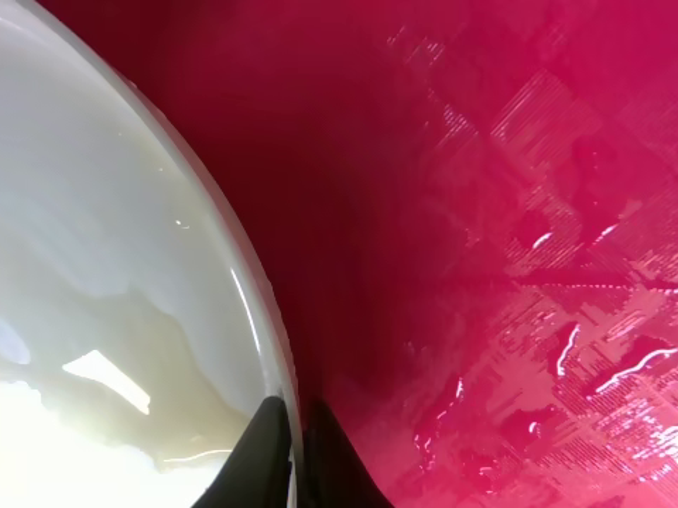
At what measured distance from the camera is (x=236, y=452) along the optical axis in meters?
0.068

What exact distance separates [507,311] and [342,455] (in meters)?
0.038

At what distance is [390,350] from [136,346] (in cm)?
5.7

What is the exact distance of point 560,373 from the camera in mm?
84

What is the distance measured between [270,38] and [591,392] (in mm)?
83

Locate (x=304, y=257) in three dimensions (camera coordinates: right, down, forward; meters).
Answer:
(-0.007, 0.001, 0.088)

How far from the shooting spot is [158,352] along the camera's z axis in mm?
100

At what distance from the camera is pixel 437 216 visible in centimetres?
8.0

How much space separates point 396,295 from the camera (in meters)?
0.086

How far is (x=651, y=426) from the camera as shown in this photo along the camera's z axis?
0.274 feet

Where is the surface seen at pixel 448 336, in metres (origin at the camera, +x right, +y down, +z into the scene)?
(0.020, 0.015, 0.086)

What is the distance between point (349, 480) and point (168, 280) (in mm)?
55

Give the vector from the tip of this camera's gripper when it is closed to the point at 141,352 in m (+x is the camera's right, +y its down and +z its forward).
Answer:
(-0.035, -0.012, 0.006)

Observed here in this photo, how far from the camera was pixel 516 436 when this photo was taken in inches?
3.53

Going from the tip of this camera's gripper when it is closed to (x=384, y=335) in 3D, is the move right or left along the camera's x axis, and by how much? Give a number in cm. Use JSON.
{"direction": "right", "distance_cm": 1.8}

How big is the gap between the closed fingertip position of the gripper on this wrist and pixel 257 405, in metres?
0.010

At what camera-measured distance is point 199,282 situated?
0.304 ft

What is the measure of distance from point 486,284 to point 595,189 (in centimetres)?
2.2

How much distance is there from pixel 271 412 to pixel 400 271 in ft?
0.114

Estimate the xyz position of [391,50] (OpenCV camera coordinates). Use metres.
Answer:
(0.008, -0.033, 0.074)

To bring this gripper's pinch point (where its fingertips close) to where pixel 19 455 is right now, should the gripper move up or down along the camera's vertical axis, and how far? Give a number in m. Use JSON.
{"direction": "down", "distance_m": 0.022}

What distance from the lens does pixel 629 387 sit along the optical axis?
0.270 feet
